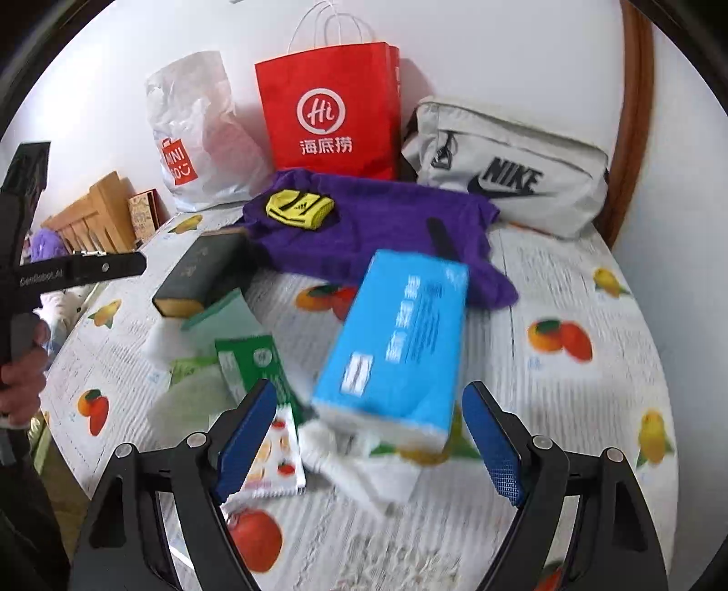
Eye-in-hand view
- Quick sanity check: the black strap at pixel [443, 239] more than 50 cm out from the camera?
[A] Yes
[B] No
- [B] No
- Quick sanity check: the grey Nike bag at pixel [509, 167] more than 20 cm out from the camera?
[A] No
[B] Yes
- [B] Yes
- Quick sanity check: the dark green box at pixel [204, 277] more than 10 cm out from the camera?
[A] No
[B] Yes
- [B] Yes
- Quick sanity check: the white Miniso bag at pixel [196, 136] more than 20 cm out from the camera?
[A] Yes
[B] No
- [A] Yes
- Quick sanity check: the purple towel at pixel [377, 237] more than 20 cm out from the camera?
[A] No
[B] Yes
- [B] Yes
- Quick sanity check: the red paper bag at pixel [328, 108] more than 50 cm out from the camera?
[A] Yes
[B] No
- [B] No
